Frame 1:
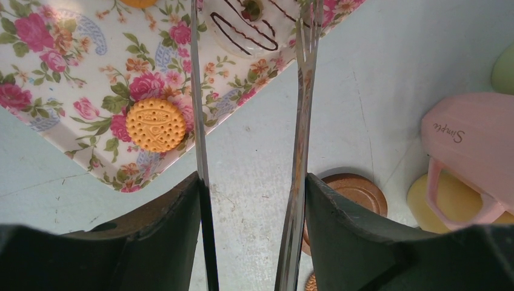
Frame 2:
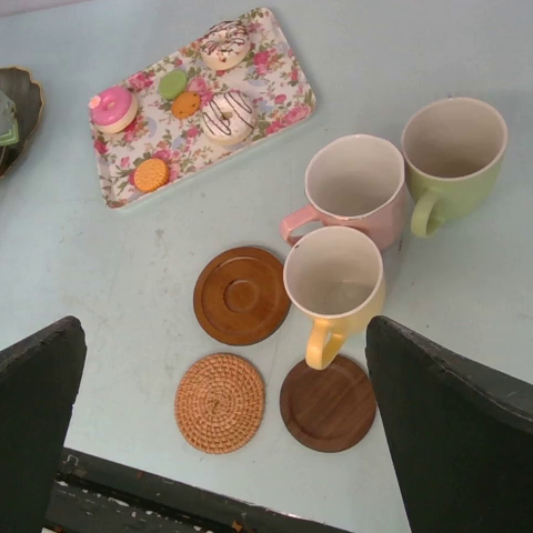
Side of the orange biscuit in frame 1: left.
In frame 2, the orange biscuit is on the left.
